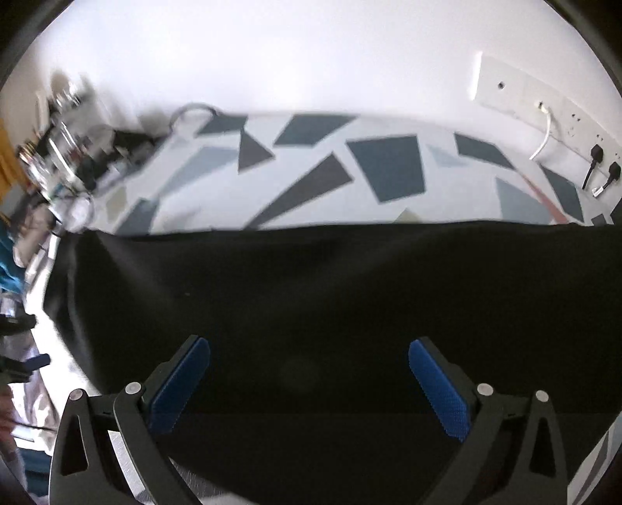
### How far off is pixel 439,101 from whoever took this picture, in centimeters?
Maybe 23.5 centimeters.

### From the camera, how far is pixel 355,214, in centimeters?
Around 21.8 centimeters.

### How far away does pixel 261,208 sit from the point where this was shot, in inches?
About 9.4 inches from the camera.

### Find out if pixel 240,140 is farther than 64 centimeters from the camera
No.

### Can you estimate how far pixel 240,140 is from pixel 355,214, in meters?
0.228 meters or so.

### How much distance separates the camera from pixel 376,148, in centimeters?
The camera is 26.5 centimeters from pixel 376,148.

